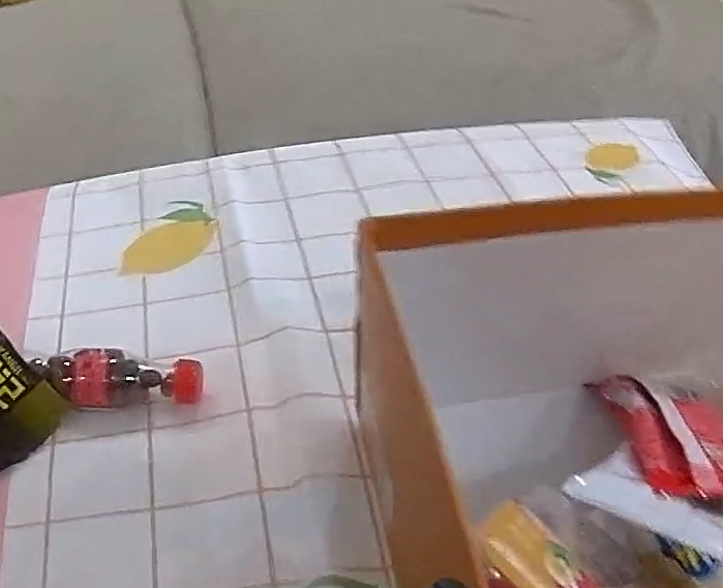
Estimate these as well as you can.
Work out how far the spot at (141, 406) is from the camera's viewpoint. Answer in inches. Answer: 14.8in
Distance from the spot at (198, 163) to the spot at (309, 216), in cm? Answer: 11.4cm
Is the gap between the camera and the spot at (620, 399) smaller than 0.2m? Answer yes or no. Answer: no
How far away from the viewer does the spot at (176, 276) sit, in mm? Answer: 456mm
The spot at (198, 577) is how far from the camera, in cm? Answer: 30.1cm
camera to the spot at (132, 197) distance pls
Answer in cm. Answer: 52.9cm
